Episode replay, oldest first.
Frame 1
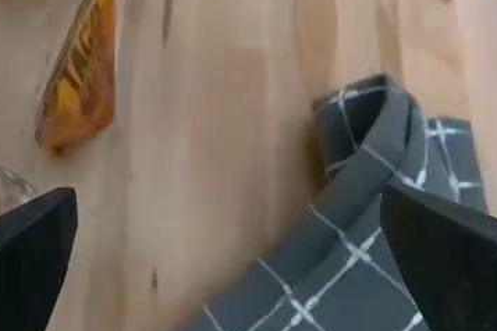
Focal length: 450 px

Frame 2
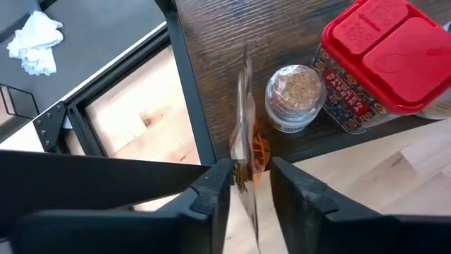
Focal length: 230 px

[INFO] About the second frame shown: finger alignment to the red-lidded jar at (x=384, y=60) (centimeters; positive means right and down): (+7.1, -4.9)
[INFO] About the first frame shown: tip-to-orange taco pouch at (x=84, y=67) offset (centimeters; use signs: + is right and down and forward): (-4.8, -1.7, +7.4)
